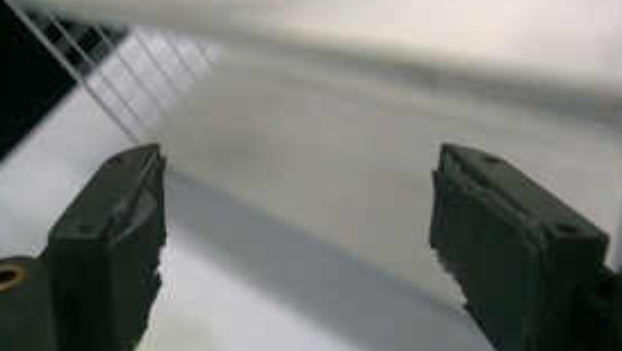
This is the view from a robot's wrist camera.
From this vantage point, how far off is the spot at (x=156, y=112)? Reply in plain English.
The camera is 525mm from the spot at (x=156, y=112).

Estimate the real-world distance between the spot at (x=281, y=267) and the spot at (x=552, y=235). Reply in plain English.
Estimated: 311mm.

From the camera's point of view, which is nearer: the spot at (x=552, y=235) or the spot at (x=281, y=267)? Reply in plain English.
The spot at (x=552, y=235) is nearer.

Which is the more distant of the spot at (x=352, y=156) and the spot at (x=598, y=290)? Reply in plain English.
My answer is the spot at (x=352, y=156).

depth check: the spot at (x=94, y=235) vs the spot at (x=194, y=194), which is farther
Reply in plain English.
The spot at (x=194, y=194), by depth.

